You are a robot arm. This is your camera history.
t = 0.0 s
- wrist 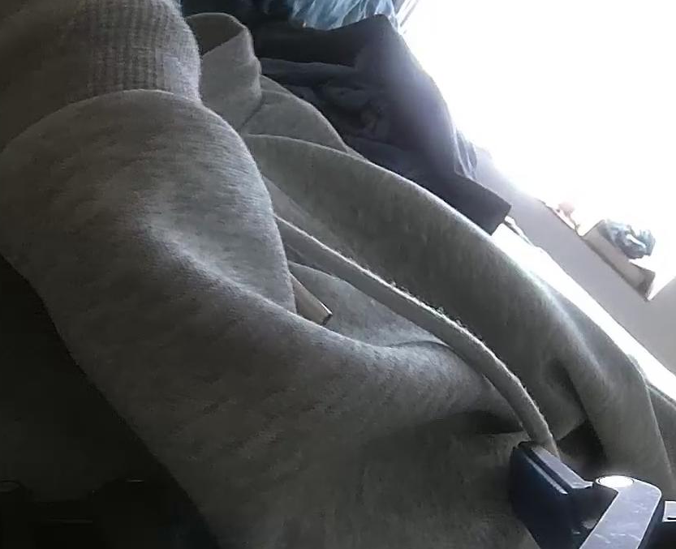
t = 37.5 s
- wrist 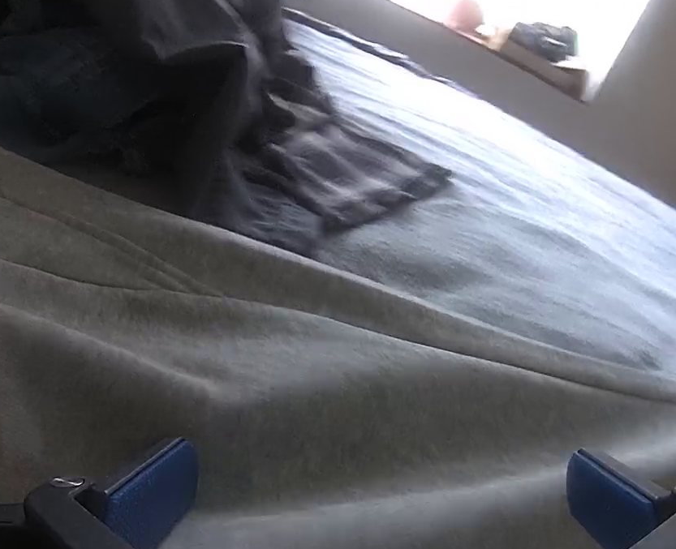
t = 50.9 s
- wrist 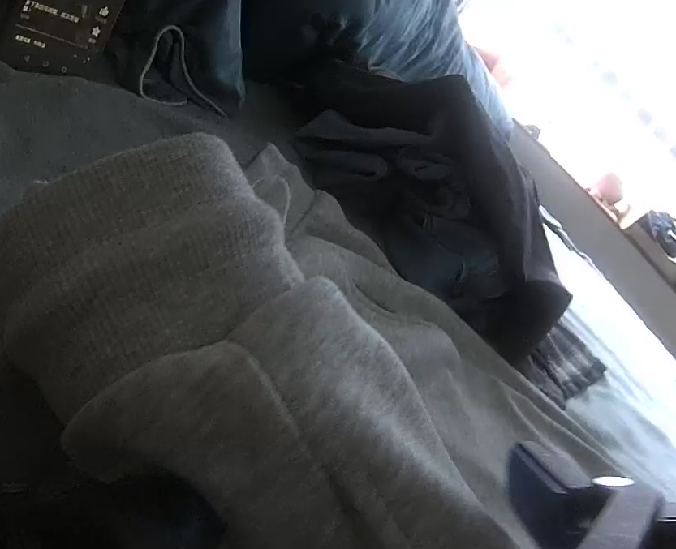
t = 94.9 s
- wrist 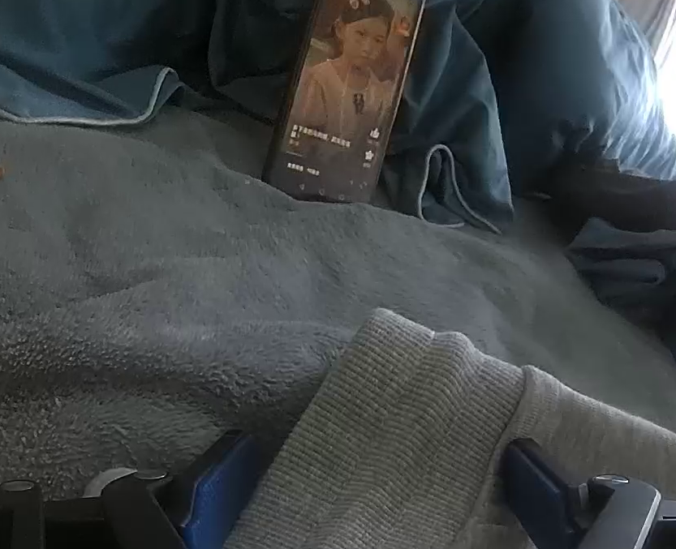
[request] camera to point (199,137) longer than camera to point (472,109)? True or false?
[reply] false
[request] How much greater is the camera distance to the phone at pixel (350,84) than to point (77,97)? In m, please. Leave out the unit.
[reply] 0.07
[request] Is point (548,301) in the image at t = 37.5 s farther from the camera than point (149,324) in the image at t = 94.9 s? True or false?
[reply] true
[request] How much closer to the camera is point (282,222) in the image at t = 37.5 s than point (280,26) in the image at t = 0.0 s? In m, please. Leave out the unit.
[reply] 0.34
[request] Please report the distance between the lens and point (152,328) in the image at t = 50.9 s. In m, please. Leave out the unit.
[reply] 0.11
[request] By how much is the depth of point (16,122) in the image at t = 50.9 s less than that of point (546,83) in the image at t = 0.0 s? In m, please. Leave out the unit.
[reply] 2.17
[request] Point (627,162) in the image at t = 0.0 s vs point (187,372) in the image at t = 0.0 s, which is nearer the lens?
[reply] point (187,372) in the image at t = 0.0 s
